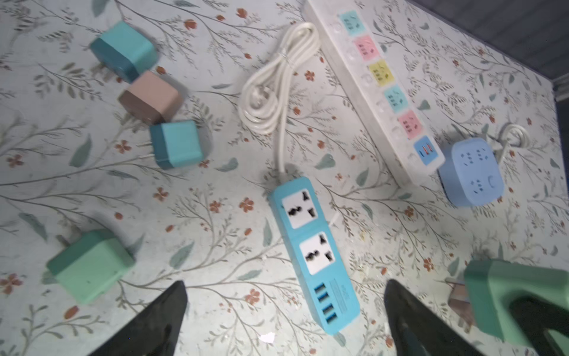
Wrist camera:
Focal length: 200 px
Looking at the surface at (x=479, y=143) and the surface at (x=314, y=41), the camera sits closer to the surface at (x=314, y=41).
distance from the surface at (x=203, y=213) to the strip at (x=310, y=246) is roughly one hundred twenty-six millimetres
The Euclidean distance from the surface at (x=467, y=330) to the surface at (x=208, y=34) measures five hundred thirty-eight millimetres.
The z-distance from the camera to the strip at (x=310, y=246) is two hundred twenty-two millimetres.
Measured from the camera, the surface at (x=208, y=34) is two hundred sixty-eight millimetres away.
